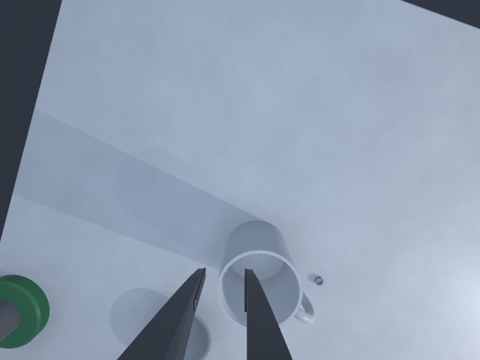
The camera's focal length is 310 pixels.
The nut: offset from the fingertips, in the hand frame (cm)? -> 10.3 cm right, 10.7 cm down, 21.4 cm forward
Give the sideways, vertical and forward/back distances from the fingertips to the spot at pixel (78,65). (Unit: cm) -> 18.5 cm left, 15.4 cm up, 21.9 cm forward
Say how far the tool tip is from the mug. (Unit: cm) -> 23.6 cm
